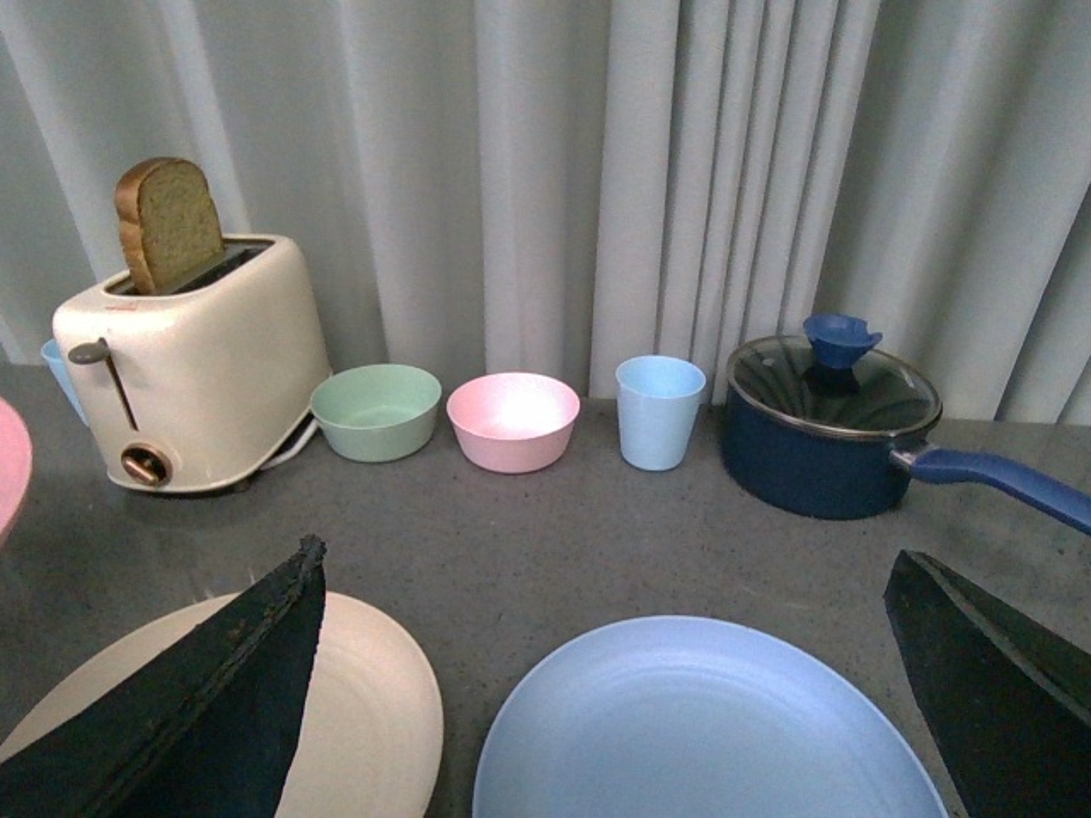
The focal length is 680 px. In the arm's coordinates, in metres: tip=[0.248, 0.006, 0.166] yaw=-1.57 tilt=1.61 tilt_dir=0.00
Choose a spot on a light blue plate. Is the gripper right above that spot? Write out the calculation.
Light blue plate: at (660, 716)
Spot straight below the gripper: below the picture
Offset right in the picture: about 0.049 m
Offset up in the picture: about 0.182 m
Picture right, in the arm's axes = (cos(yaw), sin(yaw)) = (cos(-1.57), sin(-1.57)) = (0.001, -1.000)
Picture up, in the arm's axes = (-sin(yaw), cos(yaw)) = (1.000, 0.001)
Move = offset right * picture right + offset up * picture up = 0.049 * (0.001, -1.000) + 0.182 * (1.000, 0.001) = (0.182, -0.049) m
New position = tip + move = (0.248, 0.006) + (0.182, -0.049) = (0.430, -0.043) m
Length of the move = sqrt(0.182^2 + (-0.049)^2) = 0.188 m
Lined up (within 0.02 m)? 0.188 >= 0.02, so no
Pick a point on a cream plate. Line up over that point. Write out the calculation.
Cream plate: at (369, 750)
Spot straight below the gripper: below the picture
Offset right in the picture: about -0.111 m
Offset up in the picture: about 0.158 m
Picture right, in the arm's axes = (cos(yaw), sin(yaw)) = (cos(-1.57), sin(-1.57)) = (0.001, -1.000)
Picture up, in the arm's axes = (-sin(yaw), cos(yaw)) = (1.000, 0.001)
Move = offset right * picture right + offset up * picture up = -0.111 * (0.001, -1.000) + 0.158 * (1.000, 0.001) = (0.158, 0.111) m
New position = tip + move = (0.248, 0.006) + (0.158, 0.111) = (0.406, 0.117) m
Length of the move = sqrt(0.158^2 + 0.111^2) = 0.193 m
Lined up before the move (within 0.02 m)? 0.193 >= 0.02, so no
